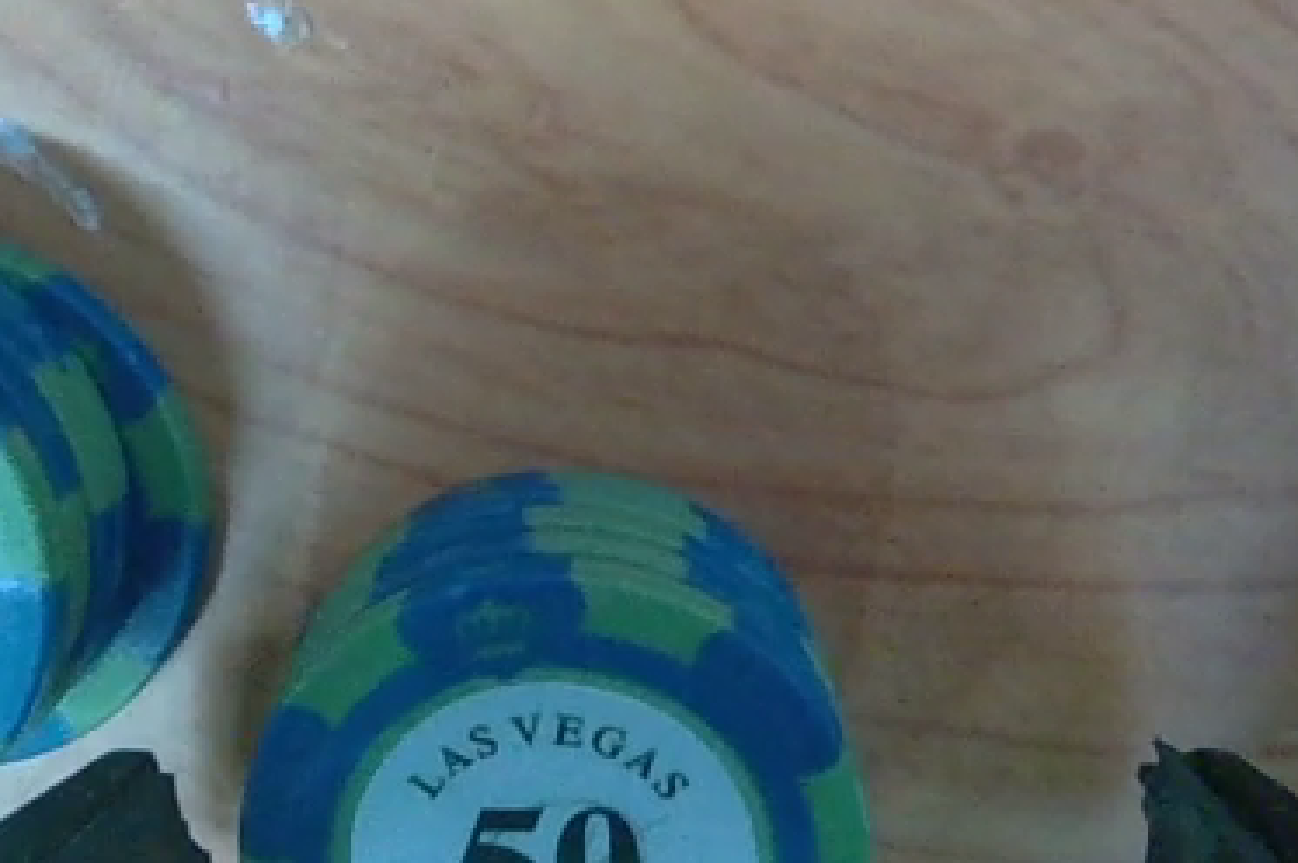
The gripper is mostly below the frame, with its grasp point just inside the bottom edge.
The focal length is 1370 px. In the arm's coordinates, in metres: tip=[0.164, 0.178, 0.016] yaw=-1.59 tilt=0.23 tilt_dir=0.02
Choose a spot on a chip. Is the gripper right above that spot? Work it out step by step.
Chip: at (558, 843)
Spot straight below the gripper: (664, 821)
Error right in the image ≈ -0.006 m
Error up in the image ≈ 0.004 m
Image right, in the arm's axes = (cos(yaw), sin(yaw)) = (cos(-1.59), sin(-1.59)) = (-0.019, -1.000)
Image up, in the arm's axes = (-sin(yaw), cos(yaw)) = (1.000, -0.019)
Move = error right × image right + error up × image up = -0.006 × (-0.019, -1.000) + 0.004 × (1.000, -0.019) = (0.004, 0.006) m
Target = tip + move = (0.164, 0.178) + (0.004, 0.006) = (0.168, 0.184) m
Length of the move = √(0.004² + 0.006²) = 0.007 m
Lined up (within 0.02 m)? 0.007 < 0.02, so yes
